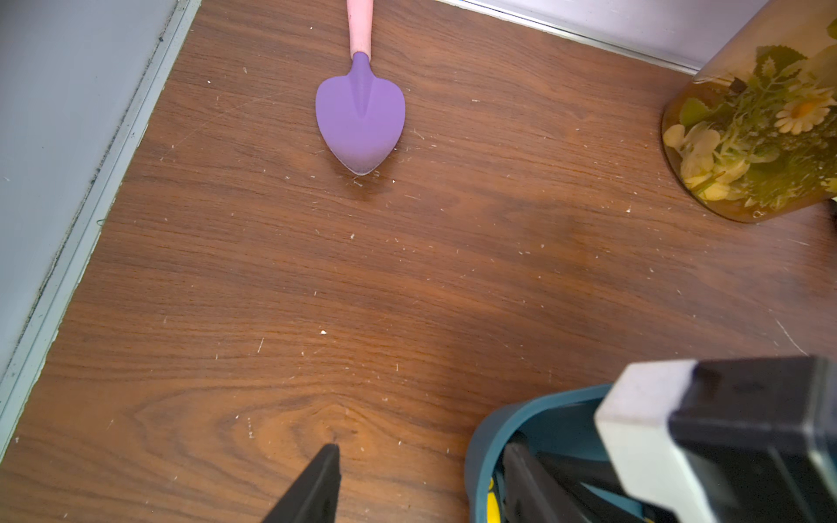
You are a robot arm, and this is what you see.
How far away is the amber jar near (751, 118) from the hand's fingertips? 33.3 cm.
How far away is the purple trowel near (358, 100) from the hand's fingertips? 25.1 cm.
